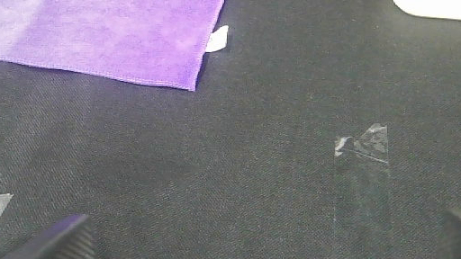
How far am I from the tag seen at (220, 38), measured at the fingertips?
0.377 m

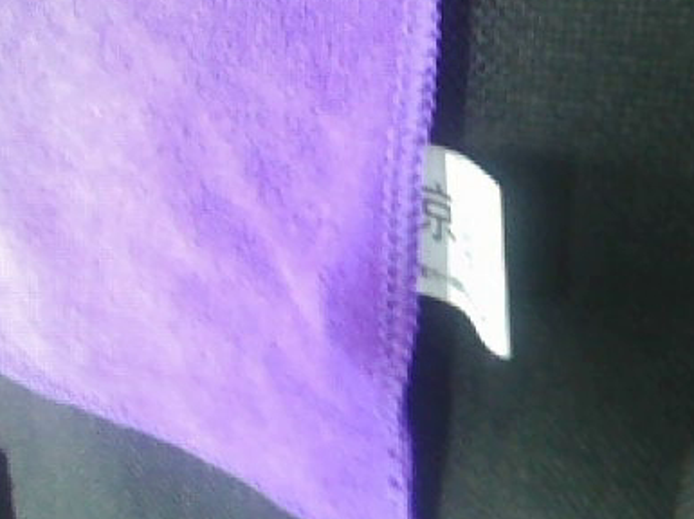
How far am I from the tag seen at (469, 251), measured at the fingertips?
0.041 m

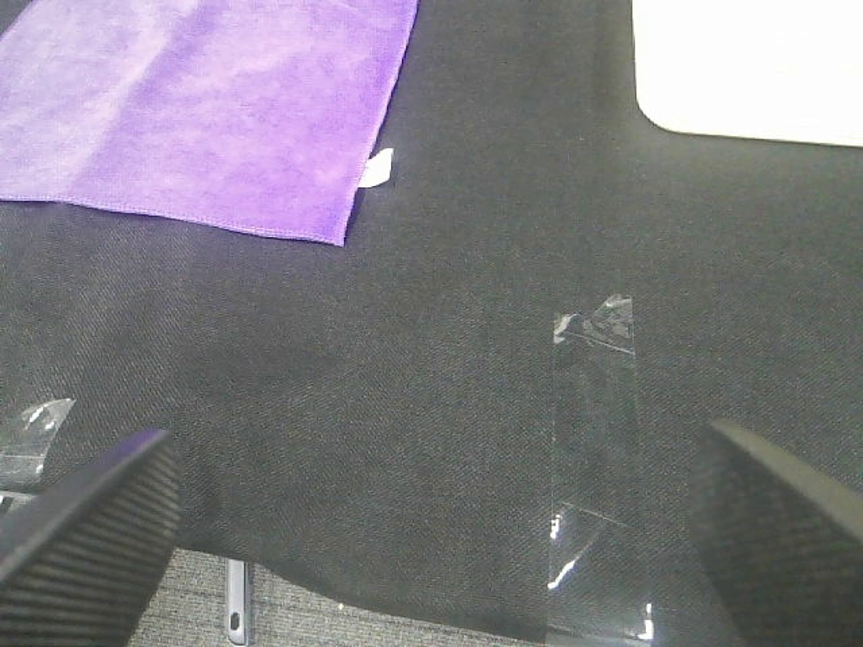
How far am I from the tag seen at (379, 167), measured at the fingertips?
0.376 m

